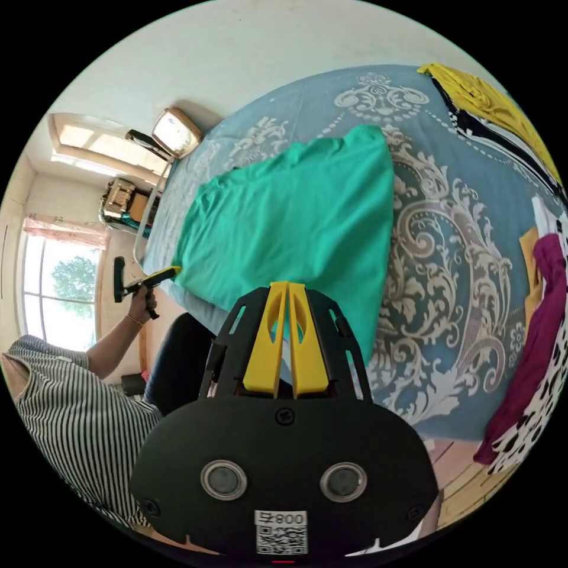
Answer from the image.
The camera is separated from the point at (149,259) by 37.2 inches.
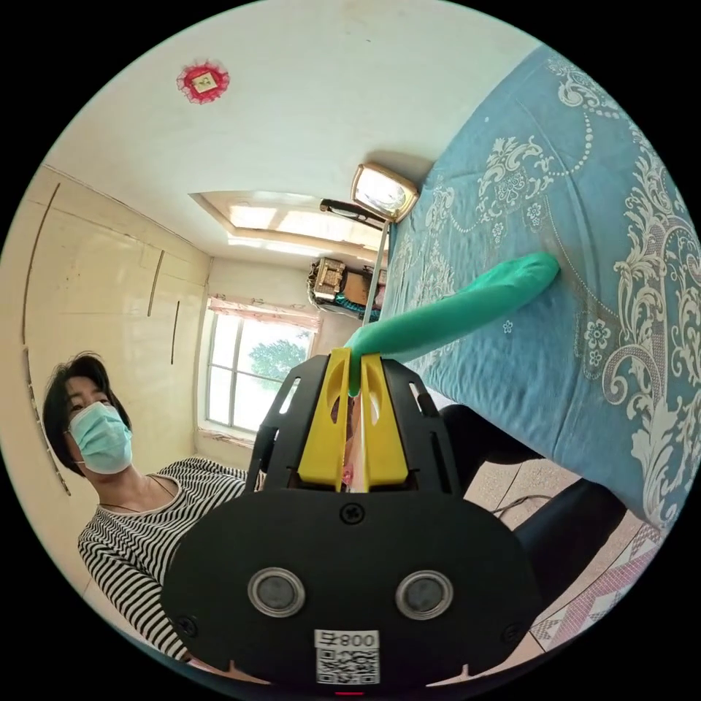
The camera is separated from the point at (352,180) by 44.2 inches.
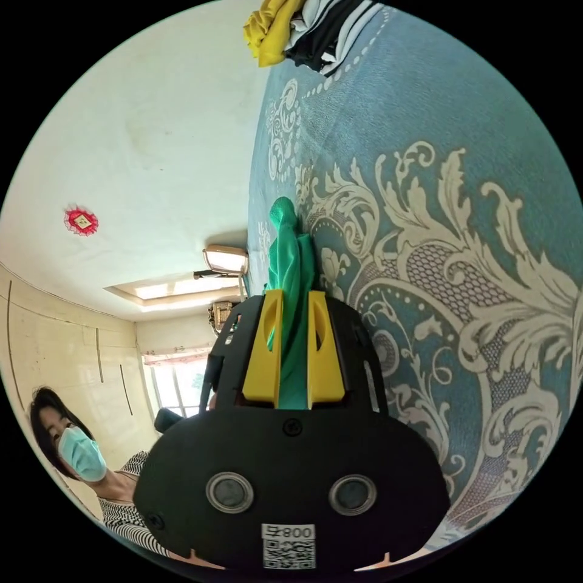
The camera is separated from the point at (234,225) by 46.1 inches.
